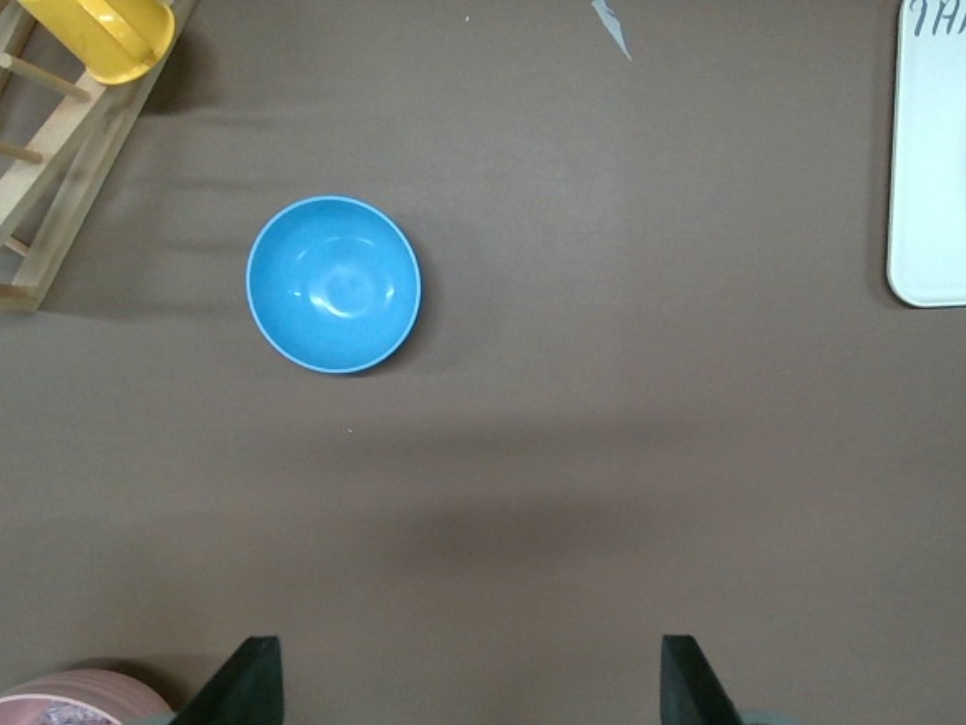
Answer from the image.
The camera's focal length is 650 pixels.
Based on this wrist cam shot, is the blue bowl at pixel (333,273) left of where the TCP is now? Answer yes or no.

Yes

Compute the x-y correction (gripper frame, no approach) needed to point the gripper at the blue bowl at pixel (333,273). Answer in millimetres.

138 left / 139 up

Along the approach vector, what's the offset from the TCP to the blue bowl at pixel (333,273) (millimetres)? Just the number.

375

